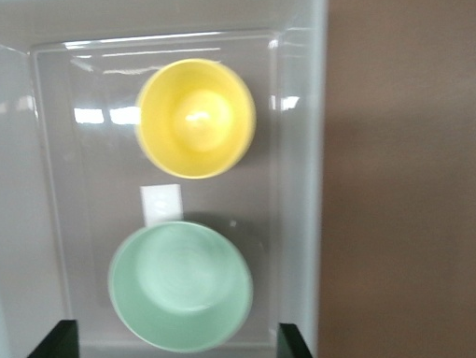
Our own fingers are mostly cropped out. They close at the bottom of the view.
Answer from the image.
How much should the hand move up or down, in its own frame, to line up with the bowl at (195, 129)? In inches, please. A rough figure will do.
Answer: up: 5
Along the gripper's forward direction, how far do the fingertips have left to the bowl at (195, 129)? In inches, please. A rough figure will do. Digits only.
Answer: 6
